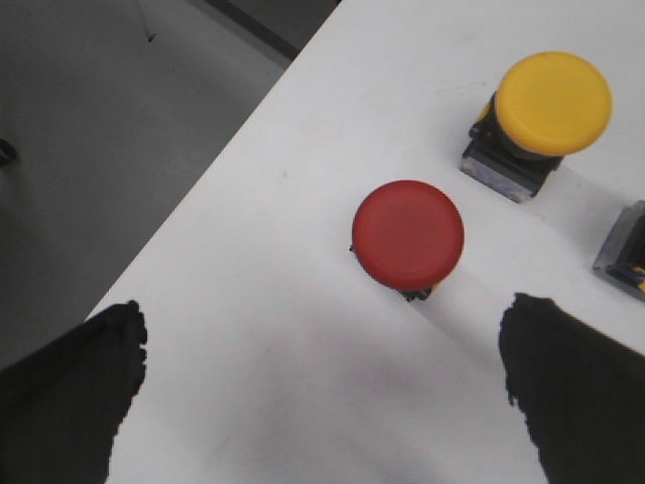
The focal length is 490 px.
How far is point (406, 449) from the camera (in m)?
0.224
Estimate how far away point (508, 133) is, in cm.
17.6
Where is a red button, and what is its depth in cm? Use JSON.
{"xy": [408, 227], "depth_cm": 16.9}
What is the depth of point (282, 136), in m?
0.260
